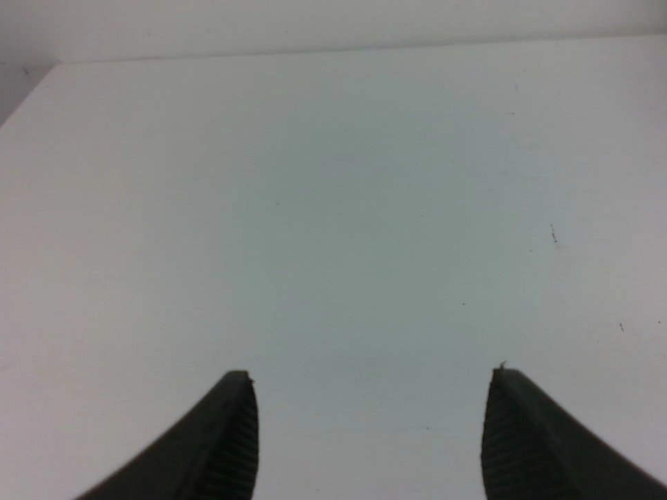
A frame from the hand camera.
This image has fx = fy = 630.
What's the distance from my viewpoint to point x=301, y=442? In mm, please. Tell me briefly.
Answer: 272 mm.
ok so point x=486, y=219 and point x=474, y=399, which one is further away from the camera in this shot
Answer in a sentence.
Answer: Point x=486, y=219 is farther.
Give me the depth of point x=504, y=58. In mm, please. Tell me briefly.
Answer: Looks like 529 mm.
